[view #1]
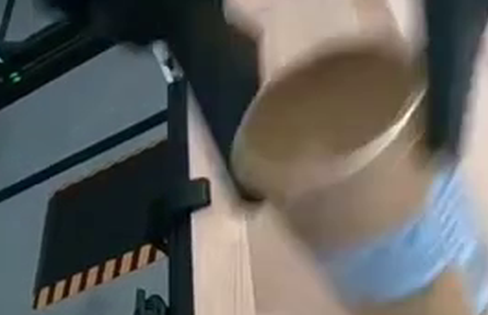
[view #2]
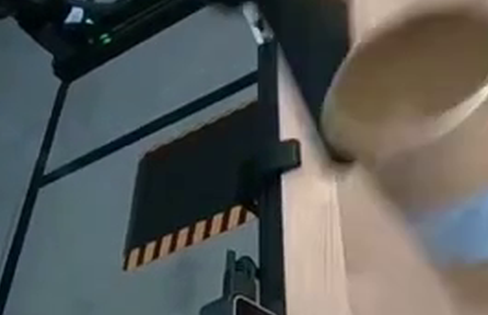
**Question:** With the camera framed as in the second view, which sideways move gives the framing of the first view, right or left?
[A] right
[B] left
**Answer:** [A] right

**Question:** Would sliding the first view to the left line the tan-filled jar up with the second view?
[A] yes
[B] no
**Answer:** [B] no

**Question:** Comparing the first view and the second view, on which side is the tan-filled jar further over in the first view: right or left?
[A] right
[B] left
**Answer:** [B] left

